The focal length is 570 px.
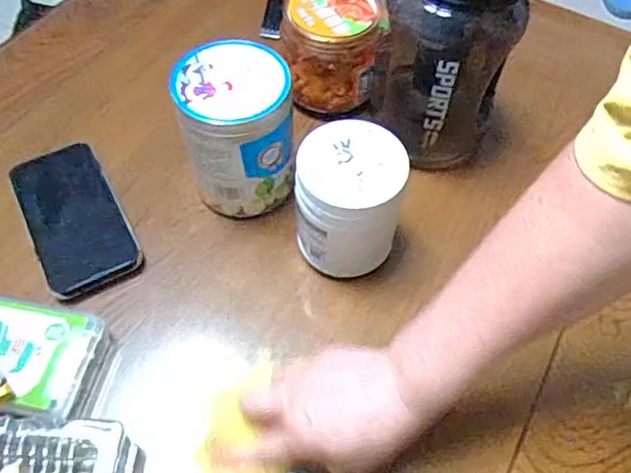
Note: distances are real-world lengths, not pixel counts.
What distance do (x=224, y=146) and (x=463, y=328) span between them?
244mm

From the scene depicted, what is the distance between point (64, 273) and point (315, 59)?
31.3 cm

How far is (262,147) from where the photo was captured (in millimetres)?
481

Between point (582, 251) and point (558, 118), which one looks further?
point (558, 118)

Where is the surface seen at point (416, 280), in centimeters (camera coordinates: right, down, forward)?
(9.3, 4.0, 51.9)

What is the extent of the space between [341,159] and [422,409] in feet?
0.66

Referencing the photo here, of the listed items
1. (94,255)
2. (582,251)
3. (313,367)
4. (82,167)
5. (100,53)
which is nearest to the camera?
(582,251)

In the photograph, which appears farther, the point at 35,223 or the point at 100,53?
the point at 100,53

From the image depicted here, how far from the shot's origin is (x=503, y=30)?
0.46m

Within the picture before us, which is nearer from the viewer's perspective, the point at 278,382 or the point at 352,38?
the point at 278,382

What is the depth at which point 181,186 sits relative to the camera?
58.2 cm

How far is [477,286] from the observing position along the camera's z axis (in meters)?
0.33

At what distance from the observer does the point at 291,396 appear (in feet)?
1.31

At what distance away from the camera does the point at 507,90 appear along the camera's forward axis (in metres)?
0.64

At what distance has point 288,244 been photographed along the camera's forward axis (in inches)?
21.21

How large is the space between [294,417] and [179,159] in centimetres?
32.4

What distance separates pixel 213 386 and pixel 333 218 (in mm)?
171

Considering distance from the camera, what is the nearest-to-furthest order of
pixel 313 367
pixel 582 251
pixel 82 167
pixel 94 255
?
pixel 582 251
pixel 313 367
pixel 94 255
pixel 82 167

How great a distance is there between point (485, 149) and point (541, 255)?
31.9 centimetres

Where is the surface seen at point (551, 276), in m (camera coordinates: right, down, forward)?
(0.124, 0.021, 0.297)

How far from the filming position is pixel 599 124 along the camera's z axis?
27.8 centimetres

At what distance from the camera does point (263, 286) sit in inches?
20.43

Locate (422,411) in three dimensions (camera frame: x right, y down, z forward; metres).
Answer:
(0.066, 0.108, 0.352)
